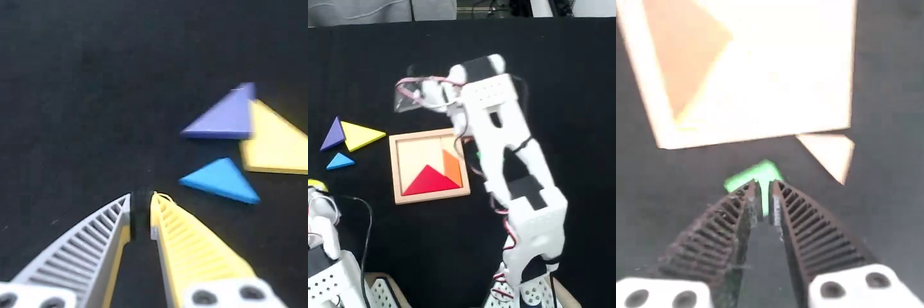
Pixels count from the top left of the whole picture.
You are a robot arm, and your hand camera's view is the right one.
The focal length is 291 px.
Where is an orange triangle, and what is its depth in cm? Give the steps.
Pixel: (680, 51)
Edges: (658, 59), (731, 39)
Size in the image = √((731 - 658)² + (59 - 39)²) = 76 px
Real size ≈ 4.4 cm
Distance from the camera = focal length · real size / size in the image = 291 · 4.4 / 76 = 16.8 cm
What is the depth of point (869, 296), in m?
0.072
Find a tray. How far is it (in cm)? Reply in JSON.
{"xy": [757, 133], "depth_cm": 20.2}
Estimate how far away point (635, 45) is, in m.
0.167
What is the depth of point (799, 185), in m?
0.229
